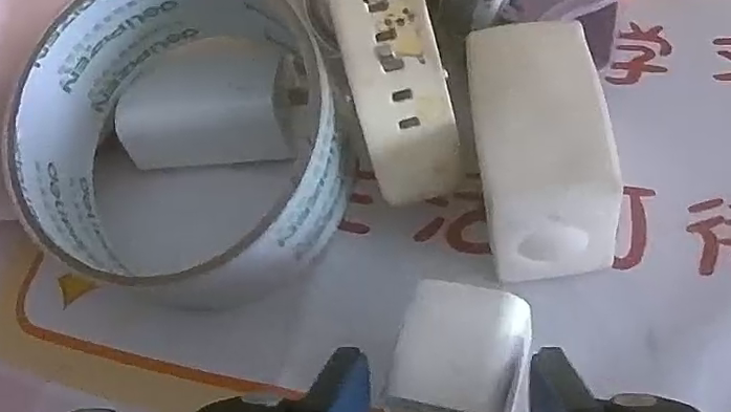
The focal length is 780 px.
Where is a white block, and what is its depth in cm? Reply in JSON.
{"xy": [544, 144], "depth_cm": 16.7}
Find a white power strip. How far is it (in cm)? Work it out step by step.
Position in the image: (386, 49)
Endpoints: (343, 60), (433, 34)
Apparent span = sqrt((433 - 343)^2 + (60 - 34)^2) = 94 px
True span: about 2.0 cm
Distance = focal length * true span / apparent span = 780 * 2.0 / 94 = 16.6 cm
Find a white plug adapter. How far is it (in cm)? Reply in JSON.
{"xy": [460, 359], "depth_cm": 14.0}
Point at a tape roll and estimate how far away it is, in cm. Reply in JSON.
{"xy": [177, 133], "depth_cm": 21.0}
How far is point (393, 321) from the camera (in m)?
0.191
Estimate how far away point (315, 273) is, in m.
0.202
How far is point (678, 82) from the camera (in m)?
0.225
